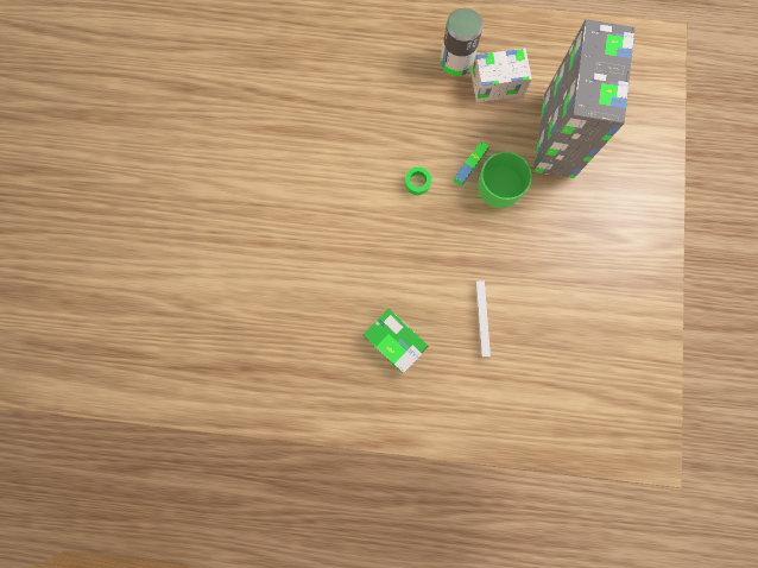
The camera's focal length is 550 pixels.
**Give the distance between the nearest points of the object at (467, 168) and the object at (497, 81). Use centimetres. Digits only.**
9

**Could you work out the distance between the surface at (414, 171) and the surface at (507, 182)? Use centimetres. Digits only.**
18

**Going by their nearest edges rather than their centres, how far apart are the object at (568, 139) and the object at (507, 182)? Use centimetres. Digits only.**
3

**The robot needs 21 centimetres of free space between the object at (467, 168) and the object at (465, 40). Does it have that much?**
No.

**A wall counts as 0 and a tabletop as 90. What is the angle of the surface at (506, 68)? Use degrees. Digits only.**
90

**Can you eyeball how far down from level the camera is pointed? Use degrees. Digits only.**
79

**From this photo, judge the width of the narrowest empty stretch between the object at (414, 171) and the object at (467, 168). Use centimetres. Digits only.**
4

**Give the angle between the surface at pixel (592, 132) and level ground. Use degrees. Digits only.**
90

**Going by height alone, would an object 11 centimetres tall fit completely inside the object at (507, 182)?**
No.

